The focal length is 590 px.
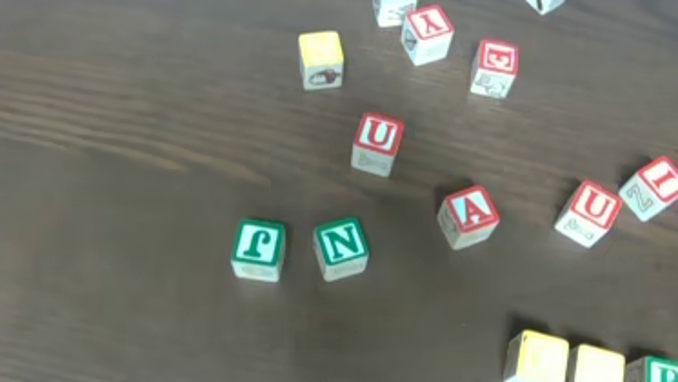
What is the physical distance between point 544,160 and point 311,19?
223 millimetres

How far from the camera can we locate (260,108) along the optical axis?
462mm

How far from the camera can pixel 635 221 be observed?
43.2cm

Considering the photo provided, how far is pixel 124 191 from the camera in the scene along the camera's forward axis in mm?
425

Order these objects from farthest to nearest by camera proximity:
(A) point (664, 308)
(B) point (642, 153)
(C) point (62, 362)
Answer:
(B) point (642, 153)
(A) point (664, 308)
(C) point (62, 362)

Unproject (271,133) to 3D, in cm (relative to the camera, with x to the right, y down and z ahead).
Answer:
(-5.0, -4.2, 45.2)

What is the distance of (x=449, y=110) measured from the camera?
0.47 meters

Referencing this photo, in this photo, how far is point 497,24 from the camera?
1.687ft

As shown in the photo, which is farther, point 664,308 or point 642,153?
point 642,153

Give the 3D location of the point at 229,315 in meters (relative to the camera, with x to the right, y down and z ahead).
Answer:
(-0.071, 0.082, 0.386)

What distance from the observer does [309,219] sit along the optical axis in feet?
1.38

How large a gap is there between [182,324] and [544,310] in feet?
0.80

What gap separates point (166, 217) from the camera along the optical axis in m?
0.42

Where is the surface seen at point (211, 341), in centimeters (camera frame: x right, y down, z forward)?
(-8.2, 9.7, 37.7)

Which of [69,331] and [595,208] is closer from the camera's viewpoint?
[69,331]

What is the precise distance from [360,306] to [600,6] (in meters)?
0.35

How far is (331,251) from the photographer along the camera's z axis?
37.7 cm

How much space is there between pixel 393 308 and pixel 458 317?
4.5cm

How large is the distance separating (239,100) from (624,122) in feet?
1.01

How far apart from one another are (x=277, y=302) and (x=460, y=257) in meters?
0.13

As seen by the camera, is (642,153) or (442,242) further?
(642,153)

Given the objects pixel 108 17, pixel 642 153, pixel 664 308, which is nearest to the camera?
pixel 664 308

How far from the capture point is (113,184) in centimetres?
42.6
